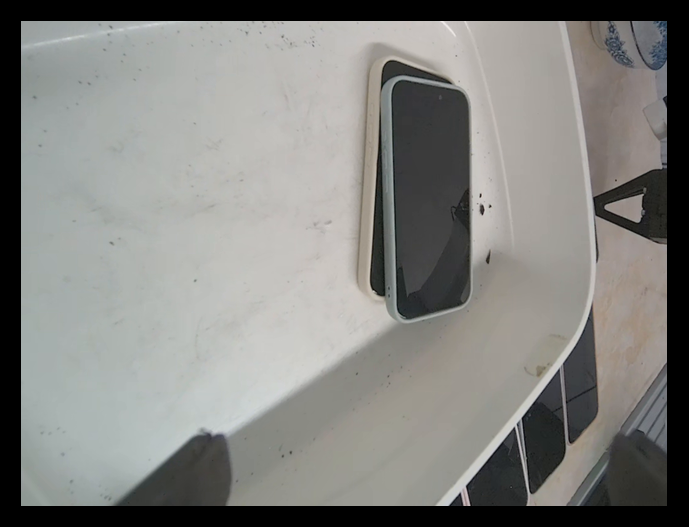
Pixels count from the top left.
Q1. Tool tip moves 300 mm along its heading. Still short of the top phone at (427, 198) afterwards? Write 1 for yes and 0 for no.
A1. 0

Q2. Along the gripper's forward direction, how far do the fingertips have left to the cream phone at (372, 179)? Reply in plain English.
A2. Ignoring sideways offset, the cream phone at (372, 179) is ahead of the fingertips along the gripper's pointing direction by 180 mm.

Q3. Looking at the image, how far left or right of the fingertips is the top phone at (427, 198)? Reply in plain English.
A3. Measured sideways from the fingers, the position of the top phone at (427, 198) is 16 mm to the right.

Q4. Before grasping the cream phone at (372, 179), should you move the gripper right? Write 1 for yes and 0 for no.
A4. 0

